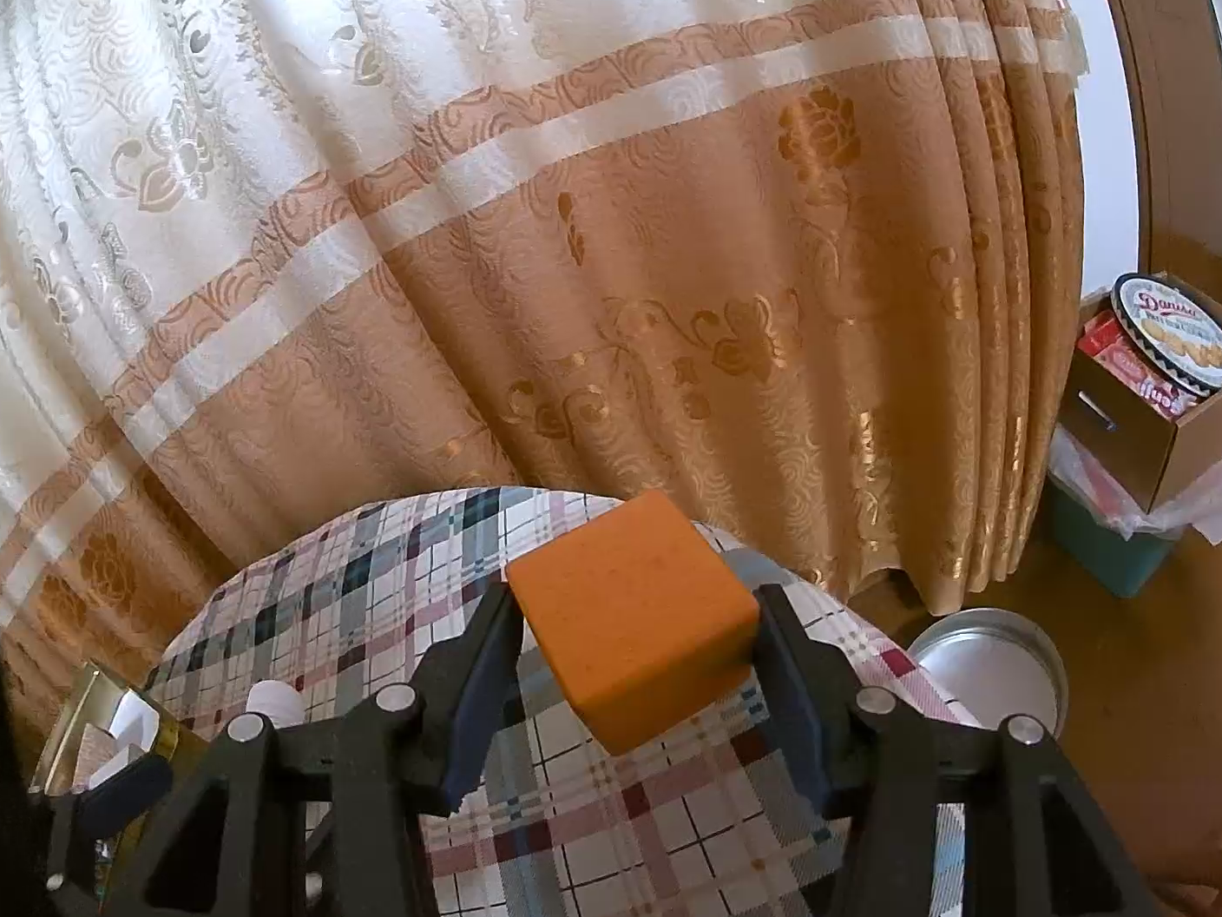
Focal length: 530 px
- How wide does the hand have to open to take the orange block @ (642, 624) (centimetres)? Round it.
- 4 cm.
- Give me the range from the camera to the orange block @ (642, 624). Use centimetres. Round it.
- 9 cm.
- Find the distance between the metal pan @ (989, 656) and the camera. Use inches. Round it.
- 23 in.
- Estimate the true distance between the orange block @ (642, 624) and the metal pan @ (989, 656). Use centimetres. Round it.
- 74 cm.
